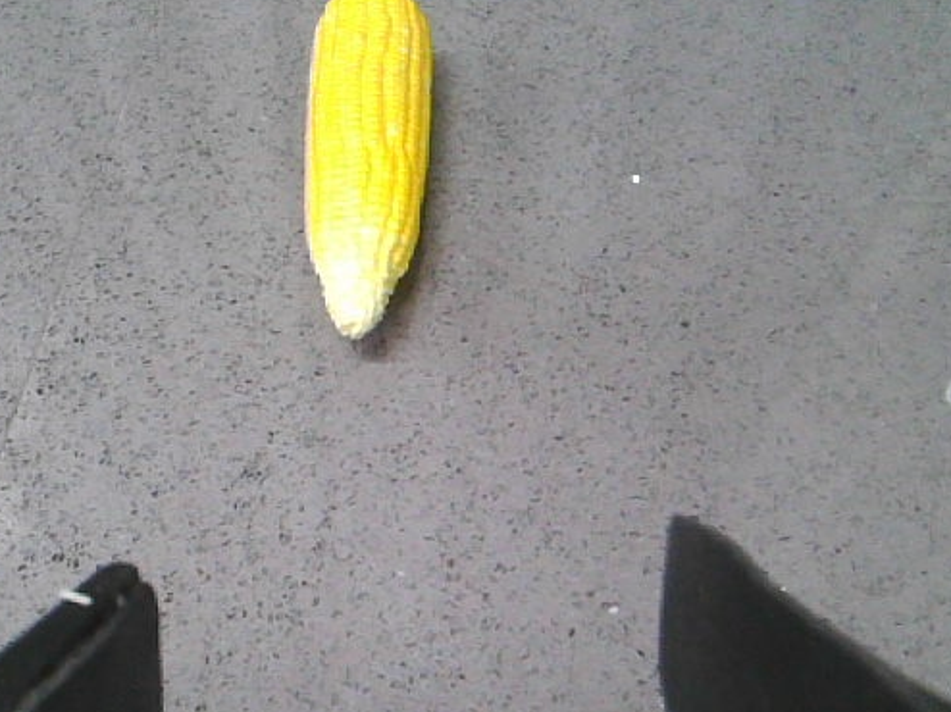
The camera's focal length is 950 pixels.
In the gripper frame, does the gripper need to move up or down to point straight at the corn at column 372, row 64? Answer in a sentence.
You'd move up.
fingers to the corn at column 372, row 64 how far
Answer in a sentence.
The gap is 12 in.
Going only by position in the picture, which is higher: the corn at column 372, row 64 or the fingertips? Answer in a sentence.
The corn at column 372, row 64 is higher in the picture.
